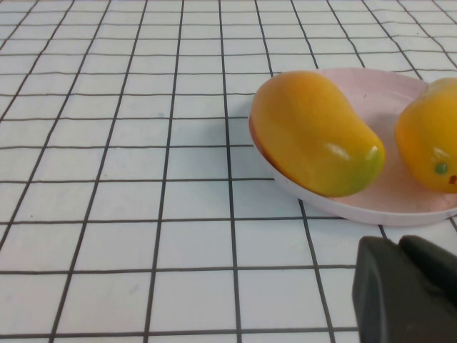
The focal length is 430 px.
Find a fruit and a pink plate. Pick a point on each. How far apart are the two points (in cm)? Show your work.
Fruit: pixel (307, 128), depth ≈ 26.8 cm
Pink plate: pixel (395, 200), depth ≈ 29.7 cm
Difference across the image ≈ 8.0 cm
Depth difference = 29.7 − 26.8 = 2.9 cm
Total distance = √(difference across the image² + depth difference²) = √(8.0² + 2.9²) = 8.5 cm
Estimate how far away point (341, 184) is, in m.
0.261
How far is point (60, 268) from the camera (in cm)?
25.9
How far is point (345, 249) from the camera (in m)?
0.268
